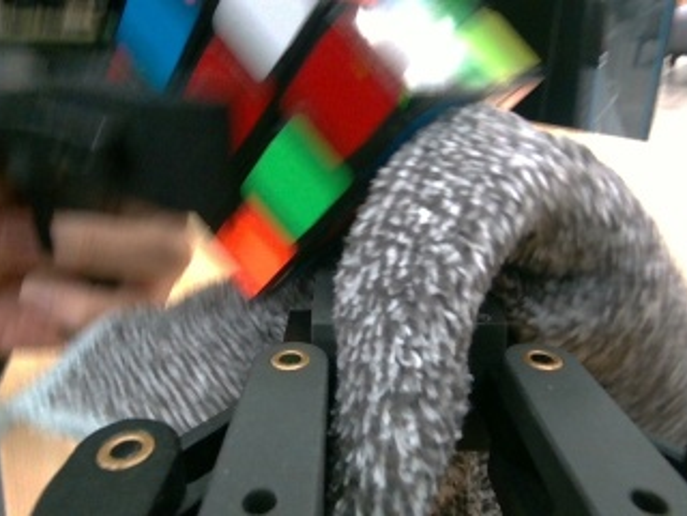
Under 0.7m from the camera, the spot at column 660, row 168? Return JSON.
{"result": true}

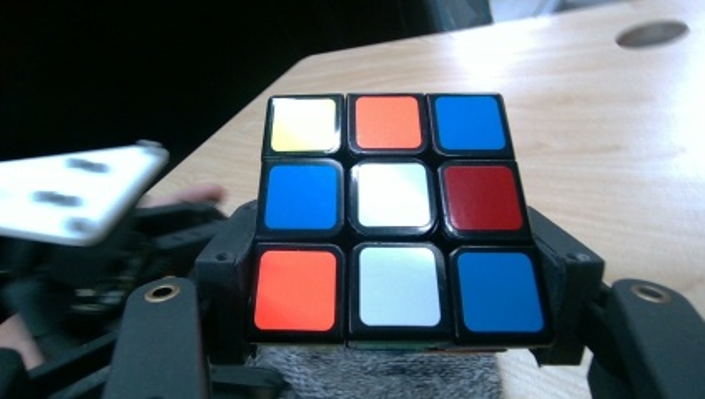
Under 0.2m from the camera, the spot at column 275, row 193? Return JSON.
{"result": true}

